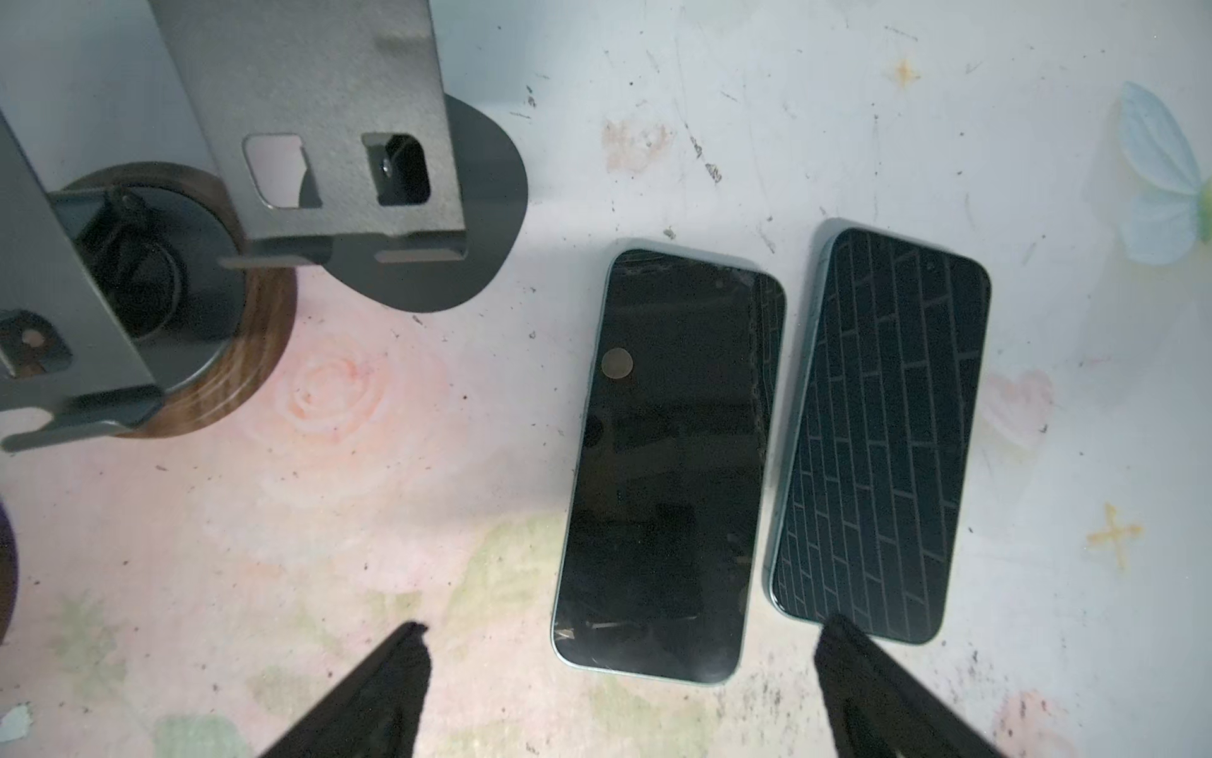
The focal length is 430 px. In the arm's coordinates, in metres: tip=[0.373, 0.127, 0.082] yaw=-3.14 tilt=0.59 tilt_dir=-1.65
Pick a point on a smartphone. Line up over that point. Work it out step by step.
Smartphone: pixel (666, 496)
Spot straight below the gripper: (602, 565)
Gap right in the image ≈ 0.025 m
Gap up in the image ≈ 0.023 m
Image right, in the arm's axes = (cos(yaw), sin(yaw)) = (cos(-3.14), sin(-3.14)) = (-1.000, -0.002)
Image up, in the arm's axes = (-sin(yaw), cos(yaw)) = (0.002, -1.000)
Move = gap right × image right + gap up × image up = 0.025 × (-1.000, -0.002) + 0.023 × (0.002, -1.000) = (-0.025, -0.023) m
New position = tip + move = (0.373, 0.127) + (-0.025, -0.023) = (0.348, 0.104) m
Distance to move = √((-0.025)² + (-0.023)²) = 0.034 m
Already lined up (within 0.02 m)? 0.034 ≥ 0.02, so no
